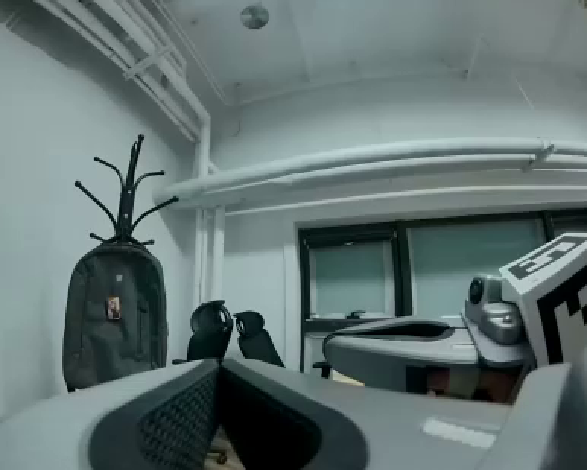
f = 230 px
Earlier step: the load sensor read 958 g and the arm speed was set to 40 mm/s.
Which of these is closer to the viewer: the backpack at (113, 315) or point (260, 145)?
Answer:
The backpack at (113, 315).
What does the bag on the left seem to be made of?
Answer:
It seems to be made of fabric.
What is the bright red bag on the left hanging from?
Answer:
The bag isn't bright red; it's dark grey or black, and it appears to hang from a black coat stand.
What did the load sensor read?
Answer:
958 g
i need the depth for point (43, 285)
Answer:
0.69 m.
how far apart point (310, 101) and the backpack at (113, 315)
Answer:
2.35 m.
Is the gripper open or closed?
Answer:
I can't tell for sure from this view whether the gripper is open or closed.
